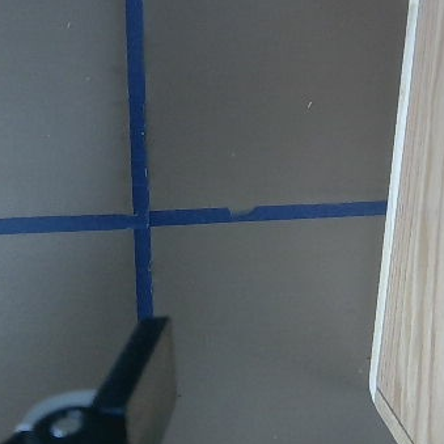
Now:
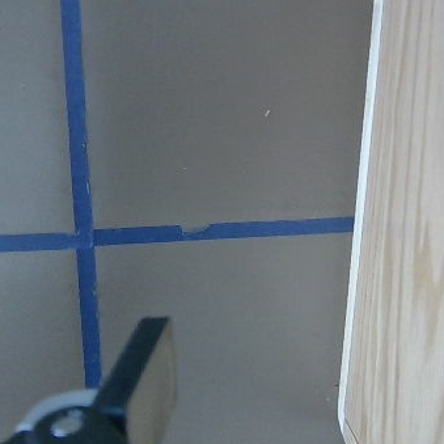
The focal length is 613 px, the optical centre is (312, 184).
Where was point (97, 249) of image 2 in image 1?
[153, 229]
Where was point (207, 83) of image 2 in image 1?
[255, 76]
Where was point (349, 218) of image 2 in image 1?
[383, 201]
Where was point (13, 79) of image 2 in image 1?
[80, 71]
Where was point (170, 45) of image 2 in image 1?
[223, 41]
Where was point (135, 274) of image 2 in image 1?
[187, 252]
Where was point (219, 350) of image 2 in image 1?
[262, 324]
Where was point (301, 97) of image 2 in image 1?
[341, 90]
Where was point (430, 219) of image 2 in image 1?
out of view
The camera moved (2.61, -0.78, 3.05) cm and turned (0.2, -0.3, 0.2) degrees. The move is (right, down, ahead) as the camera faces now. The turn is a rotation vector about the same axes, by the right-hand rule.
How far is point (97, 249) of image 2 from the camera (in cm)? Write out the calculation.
Same point in image 1: (153, 229)
Lens distortion: small
With the camera's turn undone = (153, 229) rotated by (-0.2, 0.3, -0.2) degrees = (157, 232)
Disparity in x = 157 - 97 = 60 px
Pixels from centre = 157 - 312 = -155 px
Depth = (focal length * move right - pixels from centre * move ahead) / disparity = (613 * 2.61 - (-155) * 3.05) / 60 = (1599.93 - (-472.75)) / 60 = 2072.68 / 60 = 34.5 cm
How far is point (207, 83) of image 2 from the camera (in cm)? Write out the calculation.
Same point in image 1: (255, 76)
Lens distortion: small
With the camera's turn undone = (255, 76) rotated by (-0.2, 0.3, -0.2) degrees = (258, 78)
Disparity in x = 258 - 207 = 51 px
Pixels from centre = 258 - 312 = -54 px
Depth = (focal length * move right - pixels from centre * move ahead) / disparity = (613 * 2.61 - (-54) * 3.05) / 51 = (1599.93 - (-164.7)) / 51 = 1764.63 / 51 = 34.6 cm
